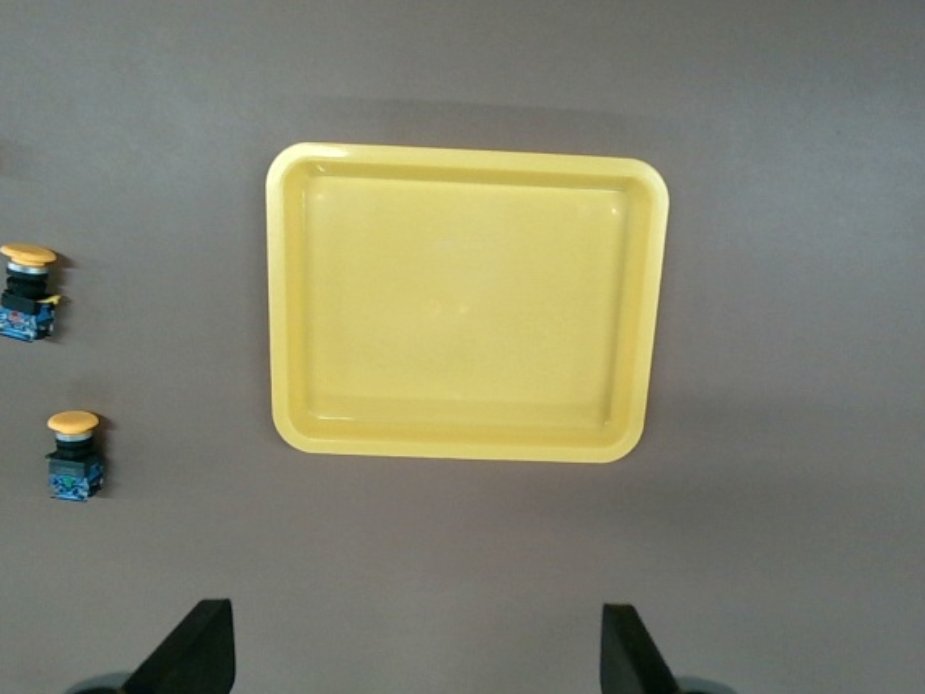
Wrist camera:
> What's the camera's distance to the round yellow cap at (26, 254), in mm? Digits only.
517
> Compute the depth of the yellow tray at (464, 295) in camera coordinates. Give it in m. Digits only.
0.561
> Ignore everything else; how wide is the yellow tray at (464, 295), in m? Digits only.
0.330
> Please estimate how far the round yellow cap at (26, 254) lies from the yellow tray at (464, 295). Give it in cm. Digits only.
36.9
